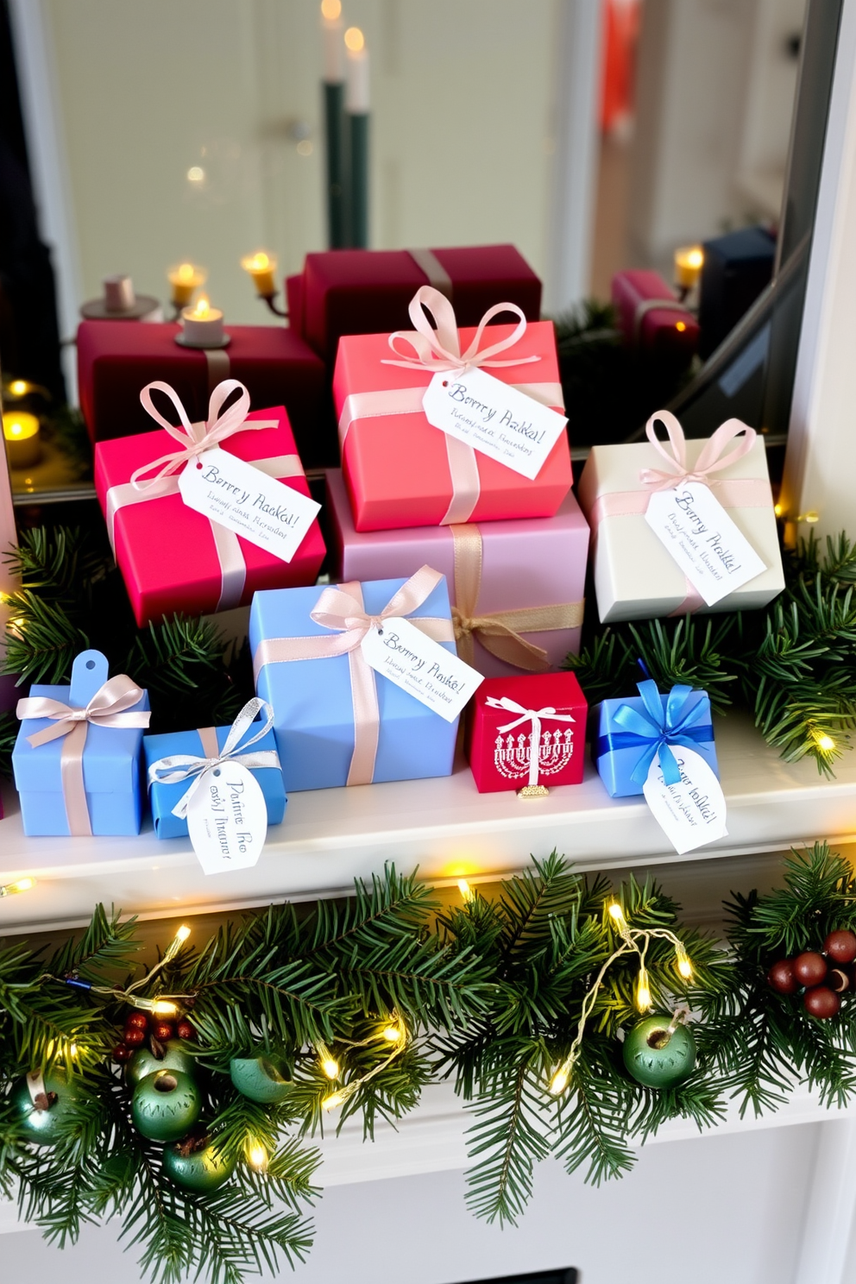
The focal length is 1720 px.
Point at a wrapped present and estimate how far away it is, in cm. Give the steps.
Position in the image: (482, 579)
Edge pixels: (329, 525), (580, 613)
Size in the image = sqrt((580 - 329)^2 + (613 - 525)^2) = 266 px
Actual size ≈ 15.8 cm
Distance = focal length * actual size / size in the image = 1720 * 15.8 / 266 = 102.2 cm
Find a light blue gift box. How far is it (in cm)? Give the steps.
Position in the image: (331, 701)
Edge pixels: (257, 594), (413, 778)
Size in the image = sqrt((413 - 257)^2 + (778 - 594)^2) = 241 px
Actual size ≈ 13.5 cm
Distance = focal length * actual size / size in the image = 1720 * 13.5 / 241 = 96.3 cm
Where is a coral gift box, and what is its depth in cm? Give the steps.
Position in the image: (425, 452)
Edge pixels: (340, 431), (569, 450)
Size in the image = sqrt((569 - 340)^2 + (450 - 431)^2) = 230 px
Actual size ≈ 13.2 cm
Distance = focal length * actual size / size in the image = 1720 * 13.2 / 230 = 98.7 cm
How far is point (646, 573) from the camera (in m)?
1.005
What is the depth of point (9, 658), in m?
0.980
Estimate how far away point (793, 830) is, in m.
1.015
